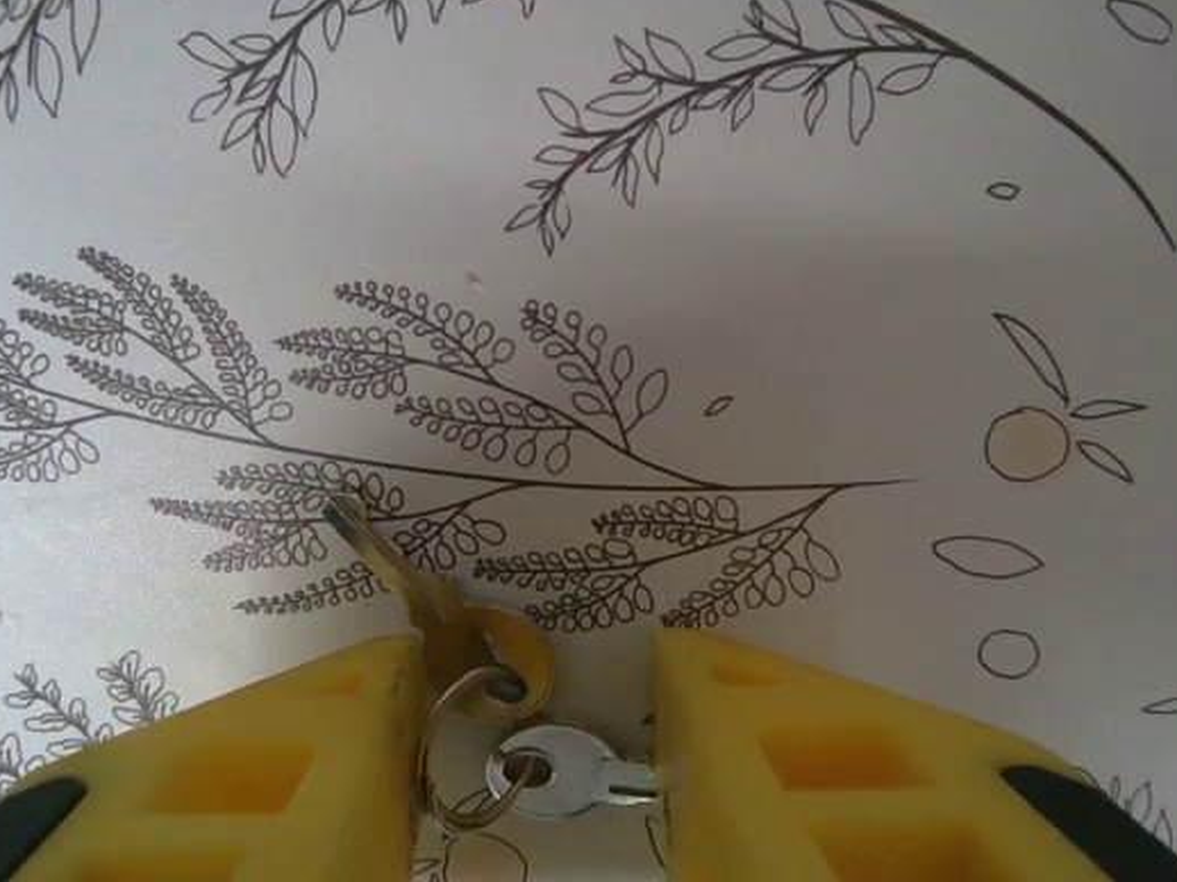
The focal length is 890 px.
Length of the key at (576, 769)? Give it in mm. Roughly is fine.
15 mm.
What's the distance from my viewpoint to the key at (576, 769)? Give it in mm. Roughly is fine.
95 mm.
